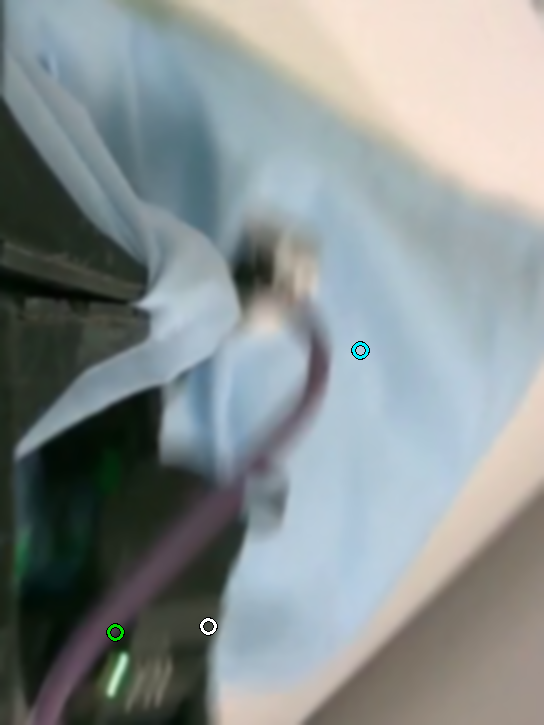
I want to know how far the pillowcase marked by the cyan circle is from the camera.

~0.612 m.

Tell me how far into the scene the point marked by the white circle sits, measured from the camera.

~0.288 m.

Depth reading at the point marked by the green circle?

~0.267 m.

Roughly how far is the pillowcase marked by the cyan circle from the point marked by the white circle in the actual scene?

~0.351 m.

